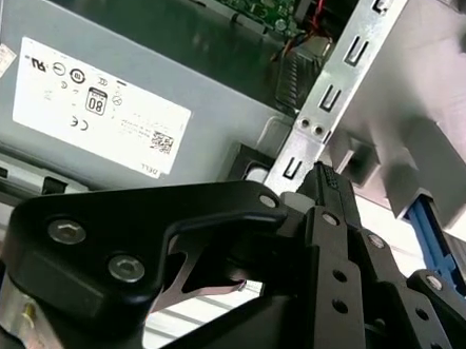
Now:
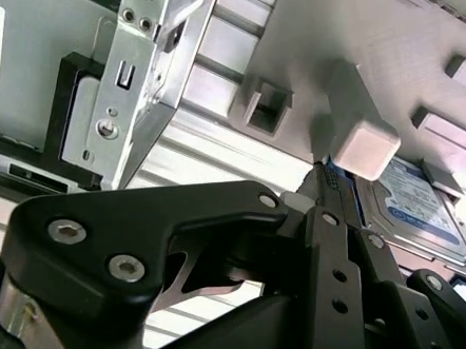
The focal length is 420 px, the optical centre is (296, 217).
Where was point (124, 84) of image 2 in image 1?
[289, 175]
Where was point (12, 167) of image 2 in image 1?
hidden
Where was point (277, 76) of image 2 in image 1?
[362, 131]
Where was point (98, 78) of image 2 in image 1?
[267, 169]
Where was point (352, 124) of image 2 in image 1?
[464, 199]
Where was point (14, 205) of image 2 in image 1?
hidden
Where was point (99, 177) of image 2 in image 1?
hidden
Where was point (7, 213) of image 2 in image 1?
hidden
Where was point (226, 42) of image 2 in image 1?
hidden
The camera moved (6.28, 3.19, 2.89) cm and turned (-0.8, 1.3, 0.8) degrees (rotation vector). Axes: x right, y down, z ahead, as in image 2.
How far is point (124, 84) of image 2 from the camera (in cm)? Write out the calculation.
Match in image 1: (289, 175)
Lens distortion: small
Without the rotation = (289, 175) rotated by (0.8, -1.3, -0.8) degrees = (279, 169)
Disparity in x = 279 − 124 = 155 px
Pixels from centre = 279 − 296 = -17 px
Depth = (focal length × move right − pixels from centre × move ahead) / disparity = (420 × 6.28 − (-17) × 2.89) / 155 = (2637.6 − (-49.13)) / 155 = 2686.73 / 155 = 17.3 cm
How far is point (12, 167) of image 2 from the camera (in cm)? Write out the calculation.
Match in image 1: hidden, so can't triangulate
Depth by eye ≈ 19.4 cm
